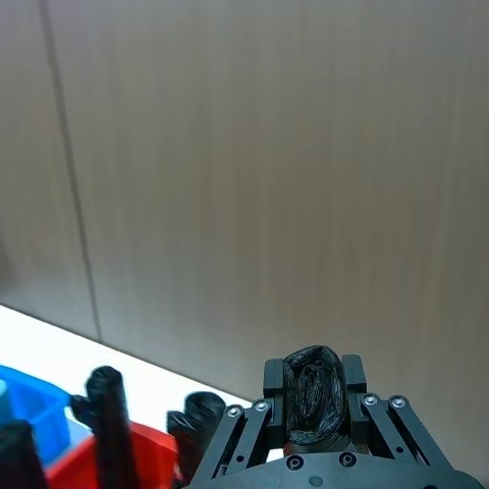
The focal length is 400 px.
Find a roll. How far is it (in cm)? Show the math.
Location: (311, 391)
Endpoints: (284, 400), (346, 399)
Size in the image = sqrt((346 - 284)^2 + (400 - 399)^2) = 62 px
True size: about 2.2 cm
Depth = focal length * true size / size in the image = 400 * 2.2 / 62 = 14.2 cm
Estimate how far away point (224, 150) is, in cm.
49.1
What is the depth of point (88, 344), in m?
0.732
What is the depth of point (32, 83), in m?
0.599
